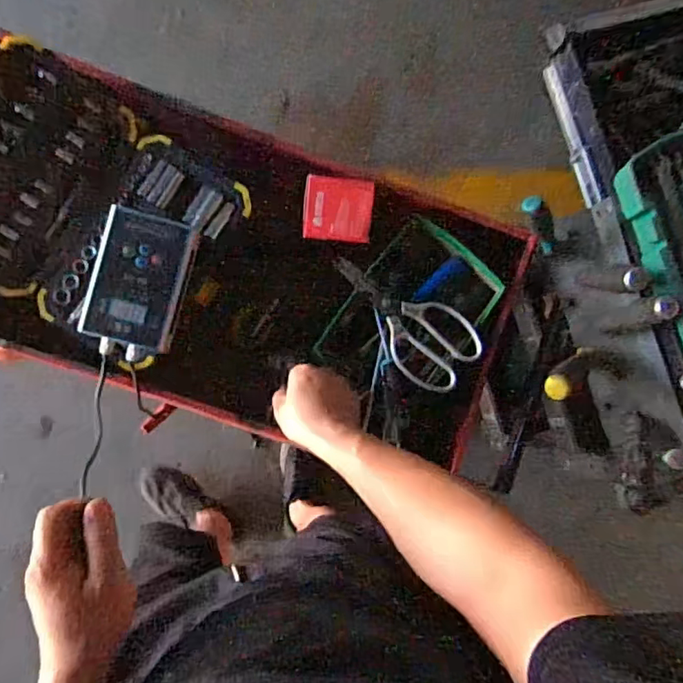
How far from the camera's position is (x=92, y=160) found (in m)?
0.637

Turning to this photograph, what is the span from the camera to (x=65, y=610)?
0.379 metres

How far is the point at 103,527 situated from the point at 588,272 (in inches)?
23.32

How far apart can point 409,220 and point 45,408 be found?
1019 millimetres

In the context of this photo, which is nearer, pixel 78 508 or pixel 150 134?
pixel 78 508

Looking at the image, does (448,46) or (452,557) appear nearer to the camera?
(452,557)

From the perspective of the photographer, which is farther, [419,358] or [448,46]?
[448,46]

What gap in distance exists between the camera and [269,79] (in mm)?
1425

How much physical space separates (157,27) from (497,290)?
1218 millimetres

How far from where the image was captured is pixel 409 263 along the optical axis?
0.661 metres

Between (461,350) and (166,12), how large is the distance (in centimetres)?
124.9

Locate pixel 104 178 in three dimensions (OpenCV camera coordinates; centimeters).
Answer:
(-27.6, -18.9, 64.1)

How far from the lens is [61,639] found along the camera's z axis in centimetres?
37.7

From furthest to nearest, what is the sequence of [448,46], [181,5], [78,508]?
1. [181,5]
2. [448,46]
3. [78,508]

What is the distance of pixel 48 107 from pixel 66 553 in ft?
1.601

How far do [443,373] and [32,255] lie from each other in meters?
0.495

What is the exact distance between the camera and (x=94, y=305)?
58.9cm

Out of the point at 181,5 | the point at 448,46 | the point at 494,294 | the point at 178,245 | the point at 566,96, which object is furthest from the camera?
the point at 181,5

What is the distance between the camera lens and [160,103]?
643 mm

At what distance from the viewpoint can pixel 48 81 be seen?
0.611 metres

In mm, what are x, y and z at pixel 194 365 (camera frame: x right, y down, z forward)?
(-186, 31, 692)

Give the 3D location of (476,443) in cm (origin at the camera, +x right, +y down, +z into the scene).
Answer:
(16.3, 12.4, 66.2)

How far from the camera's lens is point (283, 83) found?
4.663 feet
